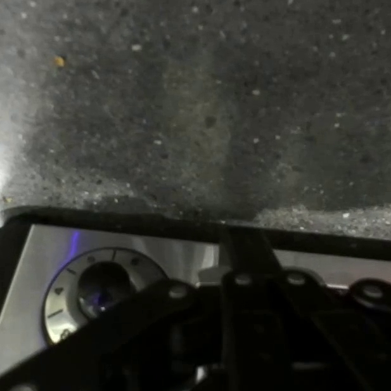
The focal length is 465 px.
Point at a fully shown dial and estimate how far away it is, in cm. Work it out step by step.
Position in the image: (104, 287)
Edges: (43, 313), (142, 254)
Size in pixels = √((142 - 43)² + (313 - 254)²) = 115 px
Real size ≈ 4.4 cm
Distance from the camera = focal length × real size / size in pixels = 465 × 4.4 / 115 = 17.8 cm
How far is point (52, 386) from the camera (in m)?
0.088
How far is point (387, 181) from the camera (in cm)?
17.5
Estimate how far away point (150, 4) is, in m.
0.128
